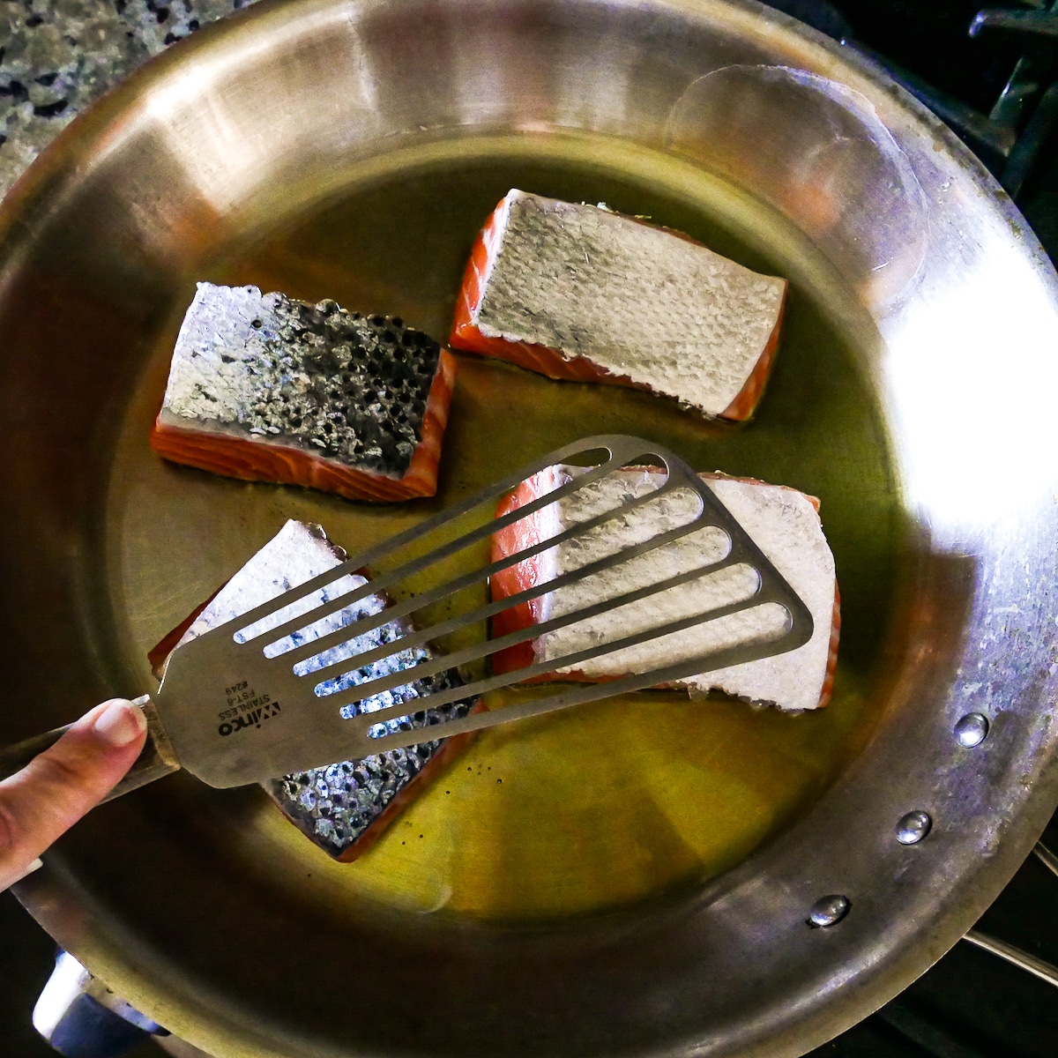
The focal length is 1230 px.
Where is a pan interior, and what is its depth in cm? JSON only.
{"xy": [613, 751], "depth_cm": 37.5}
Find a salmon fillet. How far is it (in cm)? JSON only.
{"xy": [748, 507], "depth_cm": 36.5}
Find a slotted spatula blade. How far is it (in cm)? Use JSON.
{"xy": [324, 636], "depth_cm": 32.9}
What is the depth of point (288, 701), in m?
0.31
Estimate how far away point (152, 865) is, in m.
0.34
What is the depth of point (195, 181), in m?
0.39
